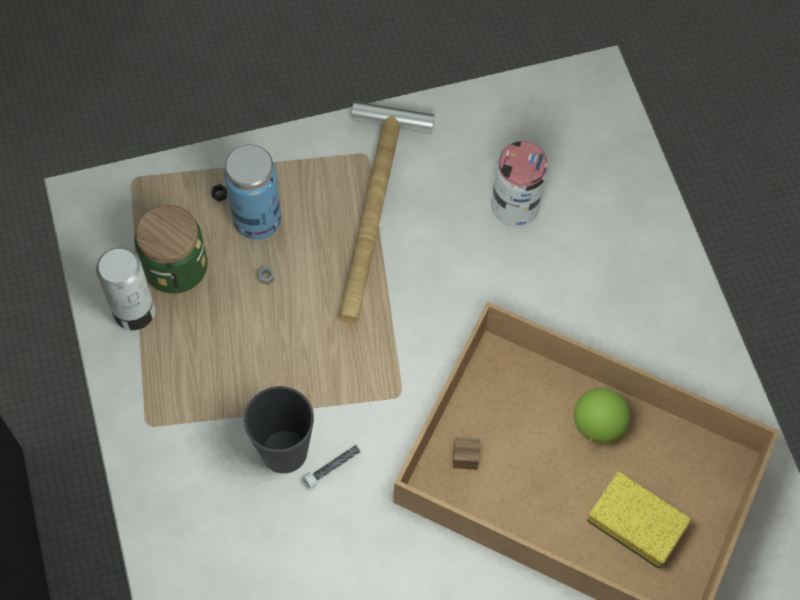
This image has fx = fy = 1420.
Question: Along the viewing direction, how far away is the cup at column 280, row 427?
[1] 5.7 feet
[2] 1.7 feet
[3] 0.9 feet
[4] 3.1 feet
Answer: [1] 5.7 feet

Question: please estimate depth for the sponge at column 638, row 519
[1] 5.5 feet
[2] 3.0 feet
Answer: [1] 5.5 feet

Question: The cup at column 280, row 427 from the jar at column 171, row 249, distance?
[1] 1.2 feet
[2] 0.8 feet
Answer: [2] 0.8 feet

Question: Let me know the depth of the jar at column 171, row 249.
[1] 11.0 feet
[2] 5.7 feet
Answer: [2] 5.7 feet

